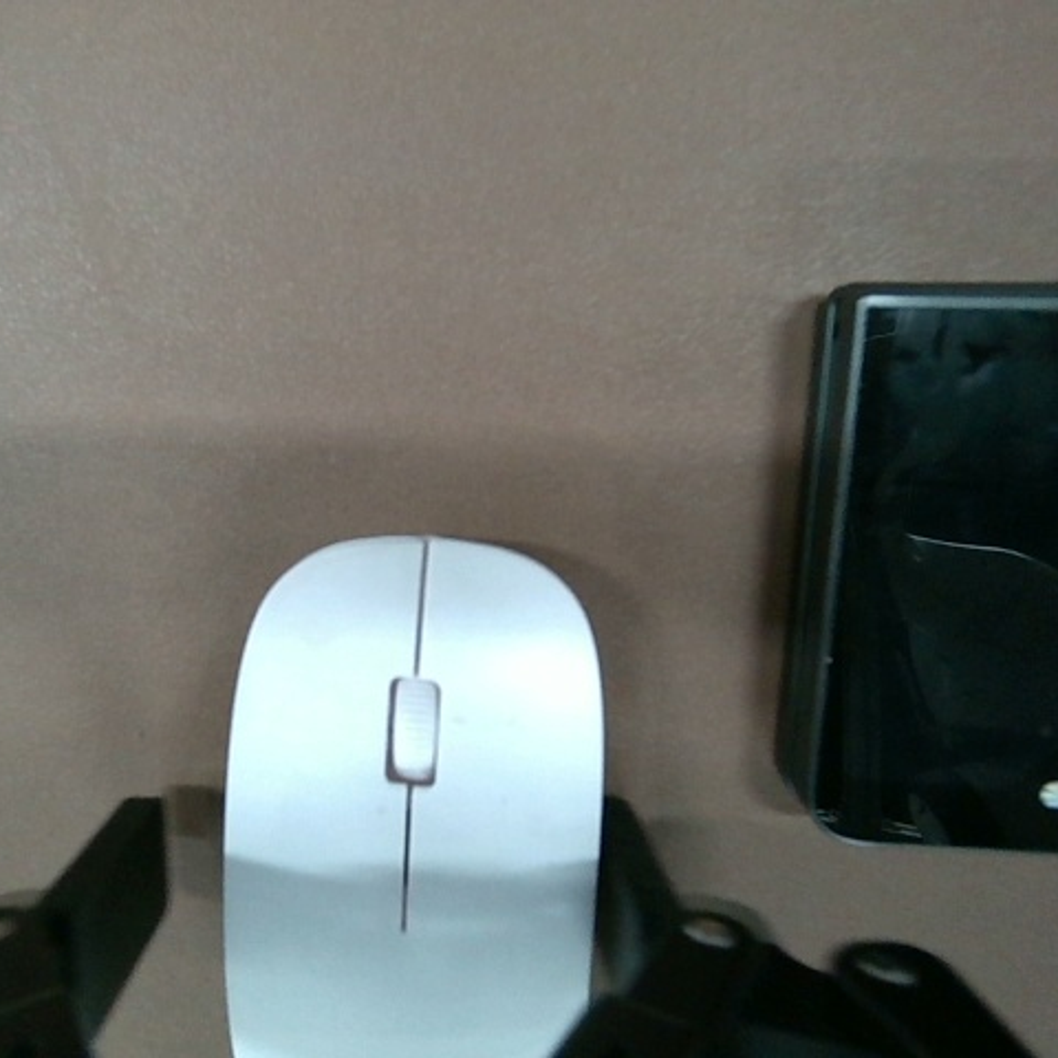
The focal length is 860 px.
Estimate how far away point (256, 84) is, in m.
0.129
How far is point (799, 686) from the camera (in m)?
0.131
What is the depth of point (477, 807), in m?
0.121
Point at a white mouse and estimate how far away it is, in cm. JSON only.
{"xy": [413, 772], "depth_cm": 12.1}
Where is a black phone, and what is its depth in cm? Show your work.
Pixel: (975, 574)
Edge pixels: (953, 285), (953, 843)
Size in pixels = 843 - 285 = 558 px
True size ≈ 8.1 cm
Distance from the camera = focal length * true size / size in pixels = 860 * 8.1 / 558 = 12.5 cm
